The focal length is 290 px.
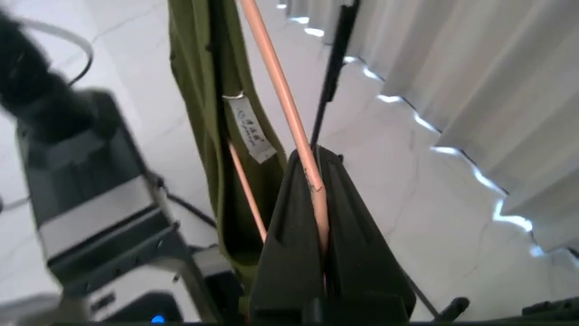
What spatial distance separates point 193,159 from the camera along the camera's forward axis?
129.2cm

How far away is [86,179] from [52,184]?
46 mm

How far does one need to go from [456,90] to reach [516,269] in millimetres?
788

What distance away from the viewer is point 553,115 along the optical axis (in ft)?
3.375

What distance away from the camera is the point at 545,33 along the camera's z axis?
0.958 metres

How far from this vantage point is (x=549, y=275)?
3.734ft

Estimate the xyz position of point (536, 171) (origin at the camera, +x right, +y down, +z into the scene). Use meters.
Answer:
(1.002, 0.036, 1.160)

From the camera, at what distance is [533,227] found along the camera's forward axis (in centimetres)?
121.2

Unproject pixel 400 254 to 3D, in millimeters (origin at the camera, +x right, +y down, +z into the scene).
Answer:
(439, 355, 1134)

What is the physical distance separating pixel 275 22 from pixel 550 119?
62.34 inches

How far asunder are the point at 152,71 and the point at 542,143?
181.8 cm

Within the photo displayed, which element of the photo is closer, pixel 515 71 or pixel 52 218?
pixel 52 218

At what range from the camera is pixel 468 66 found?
123.3cm

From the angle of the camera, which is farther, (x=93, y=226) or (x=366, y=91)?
(x=366, y=91)

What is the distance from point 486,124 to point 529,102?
7.65 inches

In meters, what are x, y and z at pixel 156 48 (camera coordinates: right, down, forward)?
(-0.756, -0.661, 1.682)

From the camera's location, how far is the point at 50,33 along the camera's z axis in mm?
1663

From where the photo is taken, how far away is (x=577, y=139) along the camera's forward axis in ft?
3.282

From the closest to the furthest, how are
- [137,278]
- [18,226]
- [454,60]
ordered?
[137,278], [18,226], [454,60]

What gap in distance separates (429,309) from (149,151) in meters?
1.279

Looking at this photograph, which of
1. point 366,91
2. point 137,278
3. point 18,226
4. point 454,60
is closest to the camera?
point 137,278

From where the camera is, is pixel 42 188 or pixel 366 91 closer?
pixel 42 188

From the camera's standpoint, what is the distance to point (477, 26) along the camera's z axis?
1.139 meters
